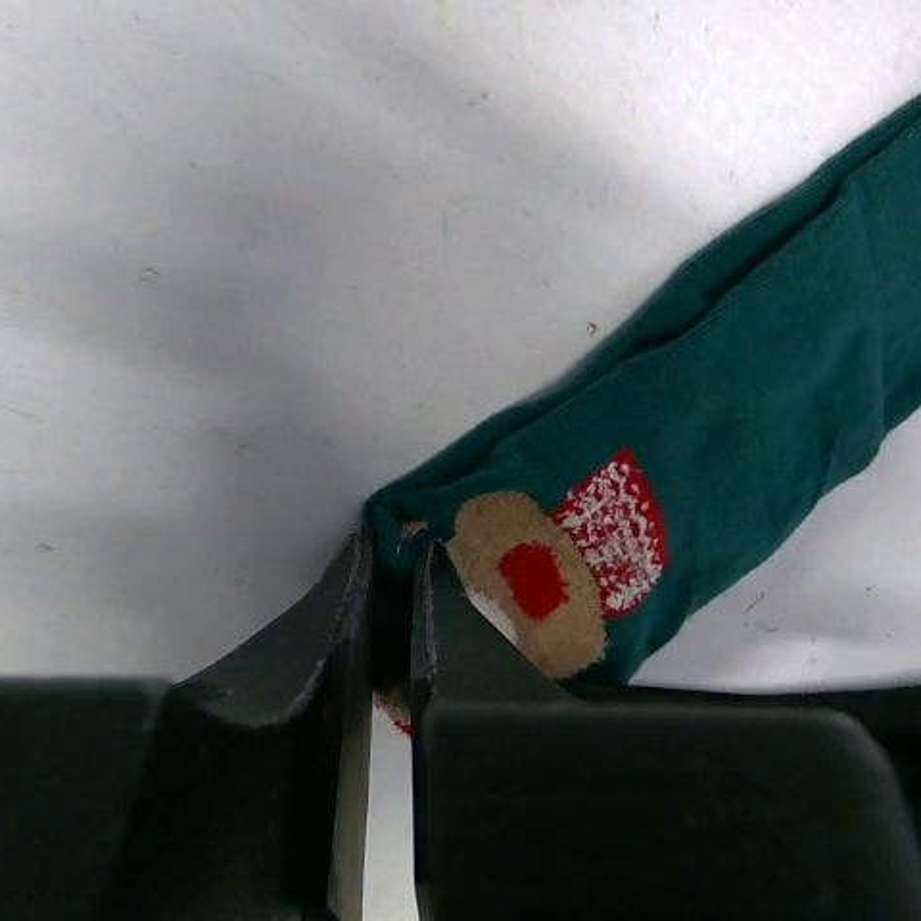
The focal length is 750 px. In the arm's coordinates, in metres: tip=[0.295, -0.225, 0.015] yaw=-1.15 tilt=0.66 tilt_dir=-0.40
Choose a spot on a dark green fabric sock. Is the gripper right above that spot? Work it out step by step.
Dark green fabric sock: at (661, 471)
Spot straight below the gripper: (383, 536)
Error right in the picture ~ 0.061 m
Error up in the picture ~ 0.008 m
Picture right, in the arm's axes = (cos(yaw), sin(yaw)) = (cos(-1.15), sin(-1.15)) = (0.408, -0.913)
Picture up, in the arm's axes = (-sin(yaw), cos(yaw)) = (0.913, 0.408)
Move = error right * picture right + error up * picture up = 0.061 * (0.408, -0.913) + 0.008 * (0.913, 0.408) = (0.032, -0.052) m
Goal = tip + move = (0.295, -0.225) + (0.032, -0.052) = (0.327, -0.277) m
Length of the move = sqrt(0.032**2 + (-0.052)**2) = 0.061 m
Lined up (within 0.02 m)? 0.061 >= 0.02, so no
